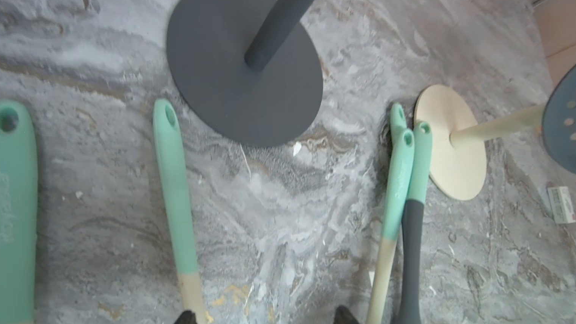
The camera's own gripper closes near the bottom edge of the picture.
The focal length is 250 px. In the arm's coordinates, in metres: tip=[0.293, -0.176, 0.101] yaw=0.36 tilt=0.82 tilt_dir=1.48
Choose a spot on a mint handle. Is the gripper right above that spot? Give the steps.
Mint handle: pixel (175, 186)
Spot straight below the gripper: (212, 286)
Offset right in the picture ≈ -0.030 m
Offset up in the picture ≈ 0.058 m
Picture right, in the arm's axes = (cos(yaw), sin(yaw)) = (cos(0.36), sin(0.36)) = (0.936, 0.352)
Picture up, in the arm's axes = (-sin(yaw), cos(yaw)) = (-0.352, 0.936)
Move = offset right × picture right + offset up × picture up = -0.030 × (0.936, 0.352) + 0.058 × (-0.352, 0.936) = (-0.048, 0.044) m
Target = tip + move = (0.293, -0.176) + (-0.048, 0.044) = (0.245, -0.132) m
Length of the move = √((-0.048)² + 0.044²) = 0.065 m
Lined up (within 0.02 m)? 0.065 ≥ 0.02, so no
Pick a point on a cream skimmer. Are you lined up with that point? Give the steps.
Cream skimmer: pixel (190, 281)
Spot straight below the gripper: (212, 286)
Offset right in the picture ≈ -0.016 m
Offset up in the picture ≈ 0.005 m
Picture right, in the arm's axes = (cos(yaw), sin(yaw)) = (cos(0.36), sin(0.36)) = (0.936, 0.352)
Picture up, in the arm's axes = (-sin(yaw), cos(yaw)) = (-0.352, 0.936)
Move = offset right × picture right + offset up × picture up = -0.016 × (0.936, 0.352) + 0.005 × (-0.352, 0.936) = (-0.017, -0.001) m
Target = tip + move = (0.293, -0.176) + (-0.017, -0.001) = (0.276, -0.177) m
Length of the move = √((-0.017)² + (-0.001)²) = 0.017 m
Lined up (within 0.02 m)? 0.017 < 0.02, so yes
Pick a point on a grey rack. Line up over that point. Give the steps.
Grey rack: pixel (244, 73)
Spot straight below the gripper: (212, 286)
Offset right in the picture ≈ 0.017 m
Offset up in the picture ≈ 0.152 m
Picture right, in the arm's axes = (cos(yaw), sin(yaw)) = (cos(0.36), sin(0.36)) = (0.936, 0.352)
Picture up, in the arm's axes = (-sin(yaw), cos(yaw)) = (-0.352, 0.936)
Move = offset right × picture right + offset up × picture up = 0.017 × (0.936, 0.352) + 0.152 × (-0.352, 0.936) = (-0.038, 0.148) m
Target = tip + move = (0.293, -0.176) + (-0.038, 0.148) = (0.255, -0.028) m
Length of the move = √((-0.038)² + 0.148²) = 0.153 m
Lined up before the move (within 0.02 m)? 0.153 ≥ 0.02, so no
